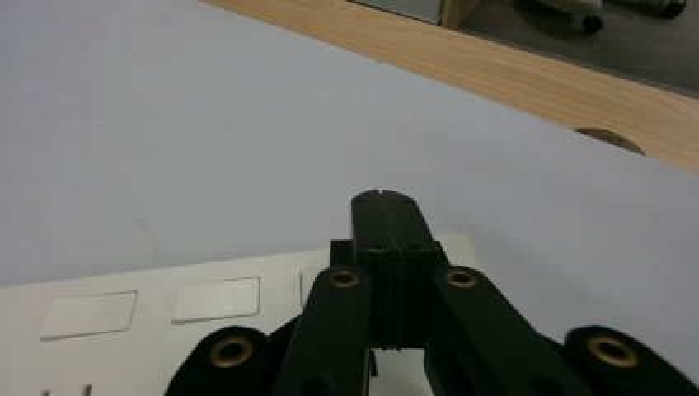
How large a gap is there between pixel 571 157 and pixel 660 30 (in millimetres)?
1686

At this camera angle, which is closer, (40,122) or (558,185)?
(558,185)

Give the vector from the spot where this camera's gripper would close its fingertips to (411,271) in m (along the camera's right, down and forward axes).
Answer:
(0.005, 0.009, -0.036)

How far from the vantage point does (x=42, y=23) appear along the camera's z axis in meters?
0.300

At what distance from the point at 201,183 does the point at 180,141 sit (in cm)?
3.9

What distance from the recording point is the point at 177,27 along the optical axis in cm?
28.5

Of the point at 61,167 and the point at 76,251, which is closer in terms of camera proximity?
the point at 76,251

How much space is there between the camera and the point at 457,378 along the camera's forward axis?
62mm

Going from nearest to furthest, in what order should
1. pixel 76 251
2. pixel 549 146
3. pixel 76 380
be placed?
pixel 76 380
pixel 76 251
pixel 549 146

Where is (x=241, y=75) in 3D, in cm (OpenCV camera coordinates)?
(-7.3, -8.3, 24.1)

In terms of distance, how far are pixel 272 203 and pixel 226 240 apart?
28 millimetres

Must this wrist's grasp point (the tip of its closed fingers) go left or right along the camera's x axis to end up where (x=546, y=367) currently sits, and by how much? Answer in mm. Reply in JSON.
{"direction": "right", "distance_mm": 19}

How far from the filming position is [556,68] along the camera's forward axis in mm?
265

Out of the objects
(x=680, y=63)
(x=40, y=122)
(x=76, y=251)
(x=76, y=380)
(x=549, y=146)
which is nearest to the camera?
(x=76, y=380)

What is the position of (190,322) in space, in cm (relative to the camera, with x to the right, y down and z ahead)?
(-5.2, 4.1, 11.8)

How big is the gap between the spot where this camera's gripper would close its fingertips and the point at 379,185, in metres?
0.069

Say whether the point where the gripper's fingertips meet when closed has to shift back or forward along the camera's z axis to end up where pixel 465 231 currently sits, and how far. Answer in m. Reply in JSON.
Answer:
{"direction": "forward", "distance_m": 0.050}

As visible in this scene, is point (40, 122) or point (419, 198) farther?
point (40, 122)

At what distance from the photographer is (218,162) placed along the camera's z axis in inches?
7.68

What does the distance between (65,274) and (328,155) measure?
0.439 feet

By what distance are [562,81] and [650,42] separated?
4.924 feet

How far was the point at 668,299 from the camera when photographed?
14.0 cm

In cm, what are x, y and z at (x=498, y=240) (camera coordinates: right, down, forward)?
(6.7, 1.9, 15.9)

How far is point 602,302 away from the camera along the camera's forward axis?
0.461 feet

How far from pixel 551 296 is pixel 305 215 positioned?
0.361 feet

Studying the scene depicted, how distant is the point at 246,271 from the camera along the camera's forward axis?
12.8 centimetres

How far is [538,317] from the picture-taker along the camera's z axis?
0.138 m
